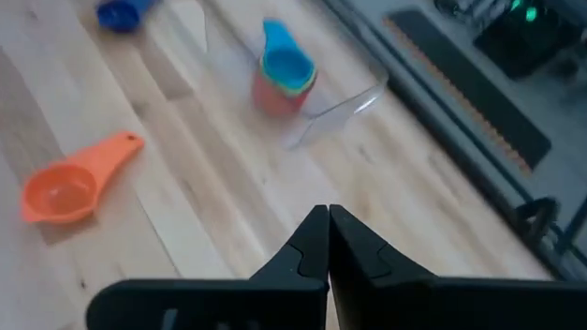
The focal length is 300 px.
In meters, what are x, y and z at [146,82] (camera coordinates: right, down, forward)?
(-0.198, -0.110, 0.411)

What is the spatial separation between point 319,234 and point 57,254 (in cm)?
32.2

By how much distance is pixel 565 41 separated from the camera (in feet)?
7.004

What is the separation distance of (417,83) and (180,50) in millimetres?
1905

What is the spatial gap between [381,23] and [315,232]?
2.518m

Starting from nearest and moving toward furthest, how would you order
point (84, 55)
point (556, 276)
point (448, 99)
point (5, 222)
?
1. point (5, 222)
2. point (84, 55)
3. point (556, 276)
4. point (448, 99)

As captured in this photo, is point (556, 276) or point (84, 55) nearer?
point (84, 55)

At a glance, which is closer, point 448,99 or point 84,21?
point 84,21

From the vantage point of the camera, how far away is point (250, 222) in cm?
36.3

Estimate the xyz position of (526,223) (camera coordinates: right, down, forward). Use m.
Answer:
(0.373, 0.094, 0.478)

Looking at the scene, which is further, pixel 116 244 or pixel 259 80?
pixel 259 80

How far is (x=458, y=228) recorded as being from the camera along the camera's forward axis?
1.489ft

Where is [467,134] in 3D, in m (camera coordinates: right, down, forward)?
(1.114, -0.194, 1.925)

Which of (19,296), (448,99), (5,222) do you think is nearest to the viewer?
(19,296)

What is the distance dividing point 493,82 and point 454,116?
2.207 feet

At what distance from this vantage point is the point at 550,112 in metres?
2.344

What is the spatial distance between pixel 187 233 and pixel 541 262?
1.729 feet

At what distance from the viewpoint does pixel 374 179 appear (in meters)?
0.449

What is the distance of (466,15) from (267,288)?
340.4cm

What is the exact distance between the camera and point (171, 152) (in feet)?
1.228

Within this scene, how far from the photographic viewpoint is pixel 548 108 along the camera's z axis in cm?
236.5

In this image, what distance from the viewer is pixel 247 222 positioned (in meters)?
0.363

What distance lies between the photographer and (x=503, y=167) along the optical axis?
6.147ft
